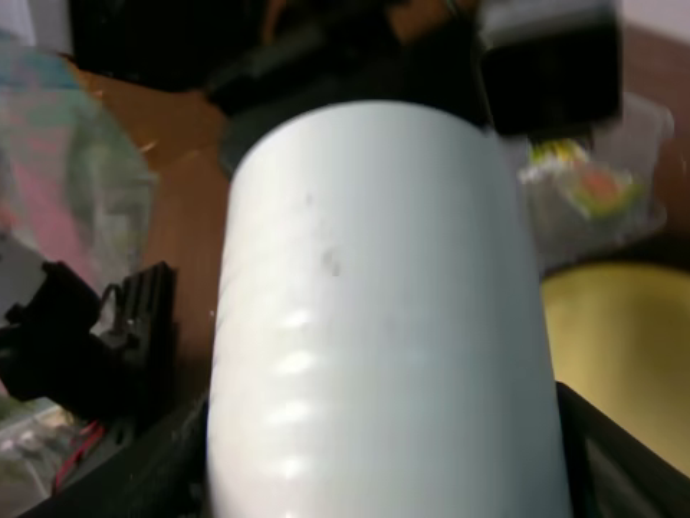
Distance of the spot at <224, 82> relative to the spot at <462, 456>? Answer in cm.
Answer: 13.5 centimeters
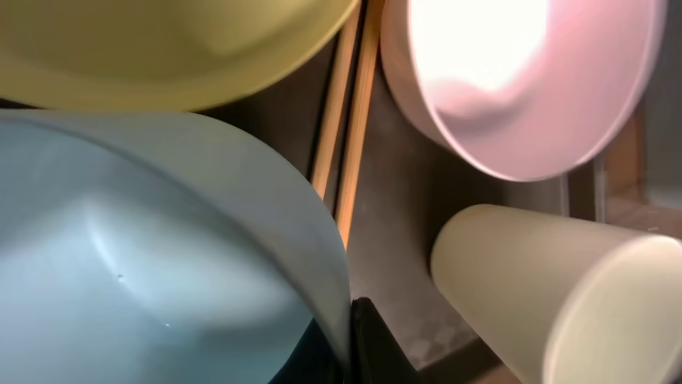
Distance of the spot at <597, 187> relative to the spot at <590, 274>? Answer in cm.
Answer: 13.2 centimeters
